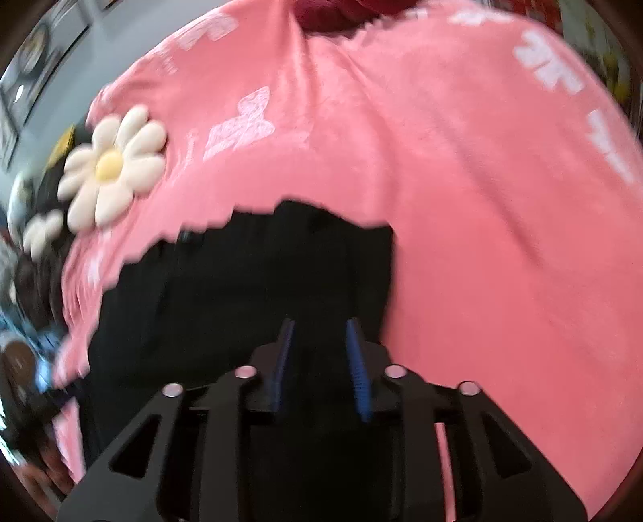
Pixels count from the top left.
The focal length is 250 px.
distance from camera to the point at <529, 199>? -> 0.166 m
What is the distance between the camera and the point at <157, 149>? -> 0.641 m
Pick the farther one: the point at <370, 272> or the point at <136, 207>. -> The point at <136, 207>
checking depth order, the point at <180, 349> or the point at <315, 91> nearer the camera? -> The point at <180, 349>
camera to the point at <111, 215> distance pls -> 0.537 m
